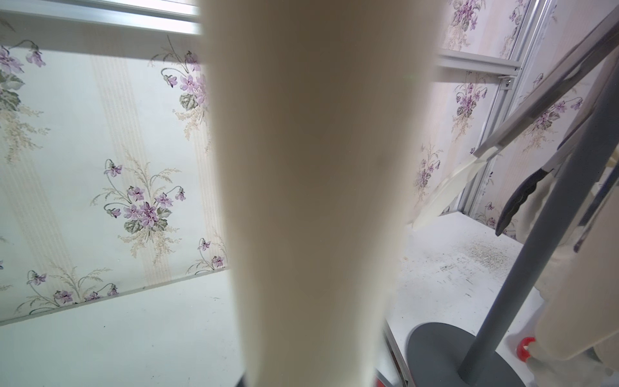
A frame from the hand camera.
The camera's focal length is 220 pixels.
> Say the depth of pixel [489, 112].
631 millimetres
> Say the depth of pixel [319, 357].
64 millimetres
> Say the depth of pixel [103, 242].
343 millimetres
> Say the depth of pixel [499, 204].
665 millimetres
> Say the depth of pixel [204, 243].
418 millimetres
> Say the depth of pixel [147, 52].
295 millimetres
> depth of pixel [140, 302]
347 millimetres
